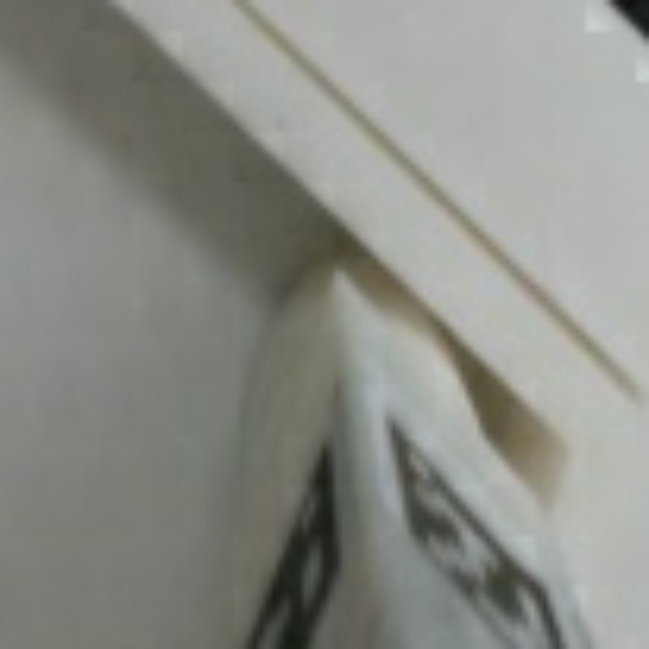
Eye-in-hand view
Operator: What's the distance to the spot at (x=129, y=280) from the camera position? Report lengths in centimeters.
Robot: Looks like 14.8 centimeters.
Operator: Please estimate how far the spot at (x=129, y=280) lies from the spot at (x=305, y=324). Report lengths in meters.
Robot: About 0.032 meters apart.
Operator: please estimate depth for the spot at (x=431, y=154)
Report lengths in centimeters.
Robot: It's 12.3 centimeters away.
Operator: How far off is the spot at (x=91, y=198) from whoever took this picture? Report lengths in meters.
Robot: That's 0.147 meters.
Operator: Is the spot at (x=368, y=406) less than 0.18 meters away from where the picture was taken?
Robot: yes
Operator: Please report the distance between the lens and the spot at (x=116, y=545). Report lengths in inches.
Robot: I'd say 6.0 inches.
